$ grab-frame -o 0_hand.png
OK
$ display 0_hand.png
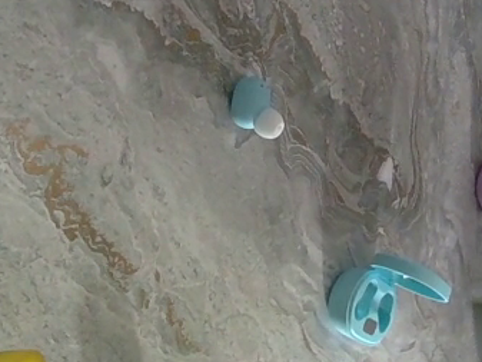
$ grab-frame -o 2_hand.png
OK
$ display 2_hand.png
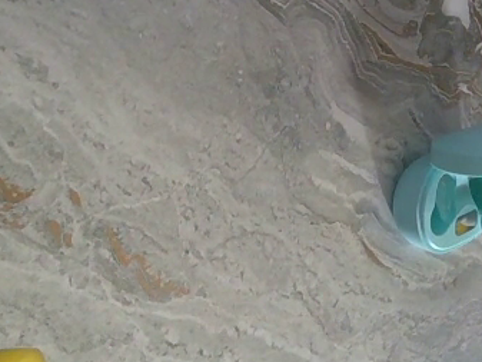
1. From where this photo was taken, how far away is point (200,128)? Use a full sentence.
The camera depth at point (200,128) is 16.6 centimeters.
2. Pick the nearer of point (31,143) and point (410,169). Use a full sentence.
Between point (31,143) and point (410,169), the lens is nearest to point (31,143).
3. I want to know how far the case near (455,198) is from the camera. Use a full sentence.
The camera depth at the case near (455,198) is 21.4 centimeters.
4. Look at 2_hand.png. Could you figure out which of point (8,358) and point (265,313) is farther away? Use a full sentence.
Between point (265,313) and point (8,358), the one that lies farther from the camera is point (265,313).
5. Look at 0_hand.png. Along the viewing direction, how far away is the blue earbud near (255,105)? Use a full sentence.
The distance from the camera to the blue earbud near (255,105) is 22.9 centimeters.
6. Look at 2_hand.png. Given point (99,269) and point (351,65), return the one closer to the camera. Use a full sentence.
Between point (99,269) and point (351,65), the one closer to the camera is point (99,269).
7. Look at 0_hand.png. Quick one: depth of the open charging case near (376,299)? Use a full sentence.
The distance from the camera to the open charging case near (376,299) comes out to 32.3 centimeters.
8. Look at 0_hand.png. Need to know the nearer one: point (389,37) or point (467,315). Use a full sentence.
Weighing point (389,37) against point (467,315) for camera distance, the nearer is point (389,37).
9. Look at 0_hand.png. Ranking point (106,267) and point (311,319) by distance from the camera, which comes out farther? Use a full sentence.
Between point (106,267) and point (311,319), the one lying at greater depth is point (311,319).
